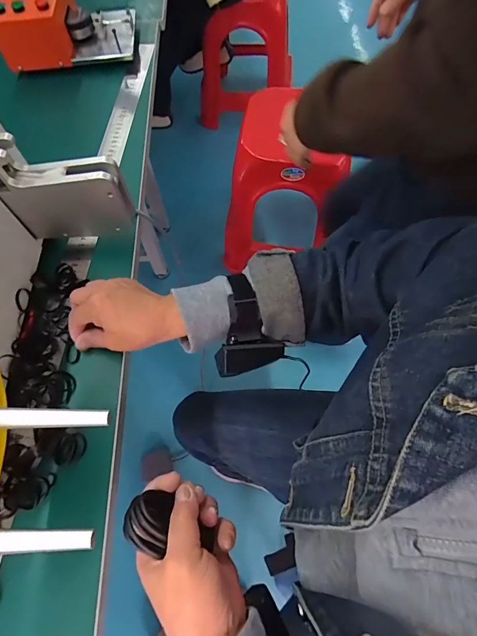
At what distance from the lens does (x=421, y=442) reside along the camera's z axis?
0.553ft

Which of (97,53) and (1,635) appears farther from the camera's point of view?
(97,53)

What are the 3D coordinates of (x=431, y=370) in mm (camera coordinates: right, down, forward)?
(110, 29, 208)

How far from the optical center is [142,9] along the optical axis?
2.259 feet

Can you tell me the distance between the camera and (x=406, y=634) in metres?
0.19

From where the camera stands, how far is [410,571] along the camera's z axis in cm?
20.7

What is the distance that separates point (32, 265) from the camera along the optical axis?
16.04 inches

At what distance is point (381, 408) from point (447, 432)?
0.209 ft

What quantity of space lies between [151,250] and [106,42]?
629 mm

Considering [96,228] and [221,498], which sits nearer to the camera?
[96,228]

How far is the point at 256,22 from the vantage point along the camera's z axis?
4.201 feet

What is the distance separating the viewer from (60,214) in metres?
0.38

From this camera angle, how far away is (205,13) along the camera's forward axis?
122.7 cm

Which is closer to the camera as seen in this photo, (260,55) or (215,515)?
(215,515)

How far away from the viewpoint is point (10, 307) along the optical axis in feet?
1.23

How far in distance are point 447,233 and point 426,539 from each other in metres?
0.20

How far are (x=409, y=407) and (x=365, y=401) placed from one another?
0.099ft

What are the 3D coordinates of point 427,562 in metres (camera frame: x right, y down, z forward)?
(0.102, 0.132, 0.204)

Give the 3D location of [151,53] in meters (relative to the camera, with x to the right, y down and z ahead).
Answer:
(-0.160, -0.487, 0.628)

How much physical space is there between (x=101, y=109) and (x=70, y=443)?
0.60 meters

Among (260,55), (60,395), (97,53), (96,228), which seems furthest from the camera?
(260,55)

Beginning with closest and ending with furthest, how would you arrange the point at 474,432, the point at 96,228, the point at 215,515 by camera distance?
the point at 474,432
the point at 215,515
the point at 96,228

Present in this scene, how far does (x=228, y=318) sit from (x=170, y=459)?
0.79 m
